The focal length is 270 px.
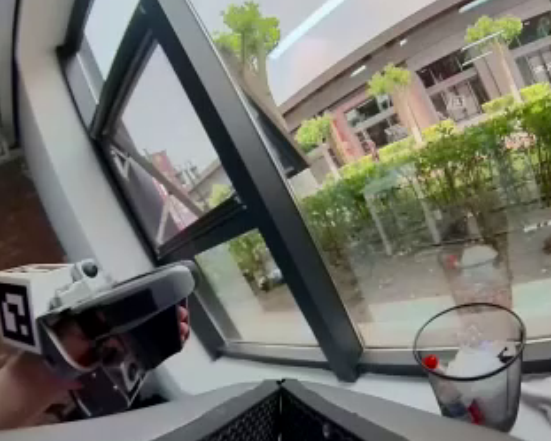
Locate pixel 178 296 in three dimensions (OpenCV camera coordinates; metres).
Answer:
(-0.071, 0.055, 0.182)

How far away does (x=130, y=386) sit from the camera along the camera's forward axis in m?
0.181

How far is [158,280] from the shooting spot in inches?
6.99

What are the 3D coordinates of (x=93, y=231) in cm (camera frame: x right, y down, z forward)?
(-75.2, 3.0, 97.5)

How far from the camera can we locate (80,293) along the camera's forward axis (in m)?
0.176

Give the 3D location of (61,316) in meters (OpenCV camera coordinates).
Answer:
(-0.163, 0.069, 0.160)

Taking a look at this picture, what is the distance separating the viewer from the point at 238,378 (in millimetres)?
950

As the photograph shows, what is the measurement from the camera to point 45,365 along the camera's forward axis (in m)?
0.153

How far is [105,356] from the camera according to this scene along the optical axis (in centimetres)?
17.7

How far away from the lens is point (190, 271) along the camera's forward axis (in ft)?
0.607

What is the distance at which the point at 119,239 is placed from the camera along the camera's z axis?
3.413 feet

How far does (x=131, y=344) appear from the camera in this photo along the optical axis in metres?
0.195
